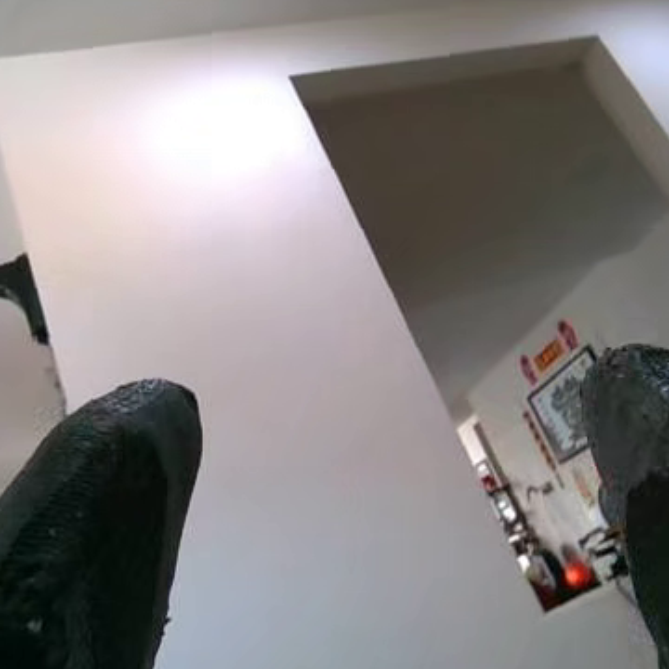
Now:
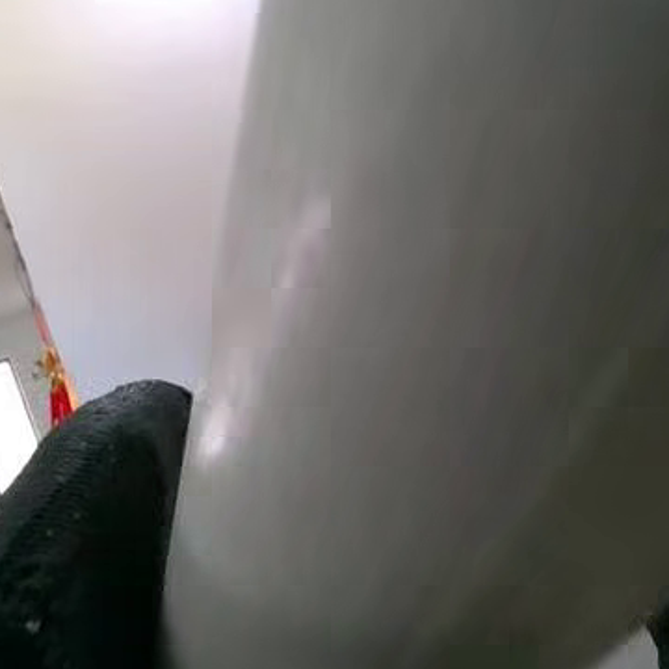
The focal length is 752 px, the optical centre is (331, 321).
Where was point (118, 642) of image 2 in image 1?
on the gripper
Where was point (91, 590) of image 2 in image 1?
on the gripper
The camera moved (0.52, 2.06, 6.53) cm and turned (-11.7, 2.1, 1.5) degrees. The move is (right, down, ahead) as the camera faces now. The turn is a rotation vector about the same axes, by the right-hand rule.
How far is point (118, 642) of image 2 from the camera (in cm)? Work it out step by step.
Match in image 1: it moves with the camera, so can't triangulate
Depth ≈ 6.4 cm
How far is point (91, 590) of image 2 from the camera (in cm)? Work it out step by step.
Match in image 1: it moves with the camera, so can't triangulate
Depth ≈ 6.1 cm
